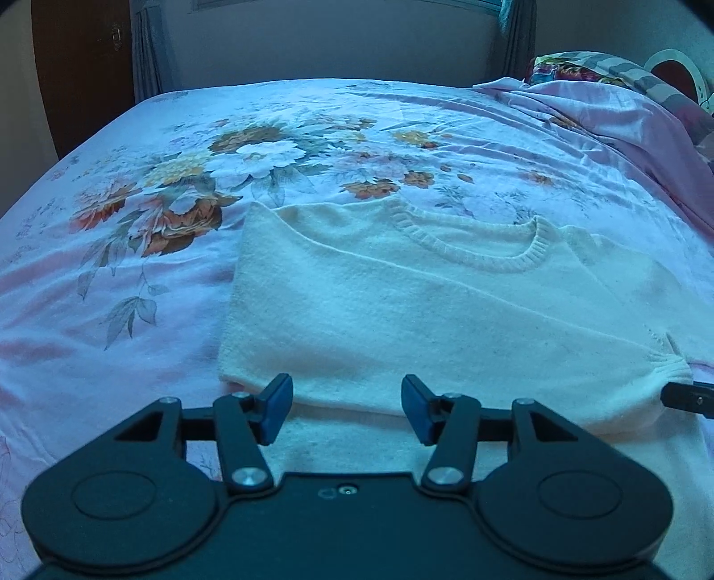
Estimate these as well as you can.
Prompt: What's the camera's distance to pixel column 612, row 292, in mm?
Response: 254

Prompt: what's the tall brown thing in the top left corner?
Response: it looks like a wooden door.

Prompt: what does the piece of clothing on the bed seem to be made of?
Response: it looks like a soft knit fabric, maybe wool.

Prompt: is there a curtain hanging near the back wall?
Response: yes, there is

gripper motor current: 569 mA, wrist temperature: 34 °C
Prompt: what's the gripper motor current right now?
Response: 569 mA

